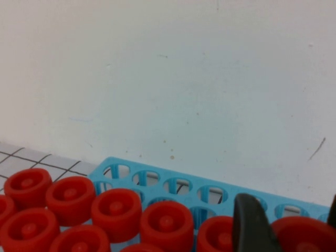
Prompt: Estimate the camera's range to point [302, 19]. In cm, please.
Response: Roughly 23.5 cm from the viewpoint.

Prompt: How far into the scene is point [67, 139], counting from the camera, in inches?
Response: It's about 15.6 in away.

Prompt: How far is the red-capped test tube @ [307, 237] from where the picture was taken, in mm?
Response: It's roughly 120 mm from the lens.

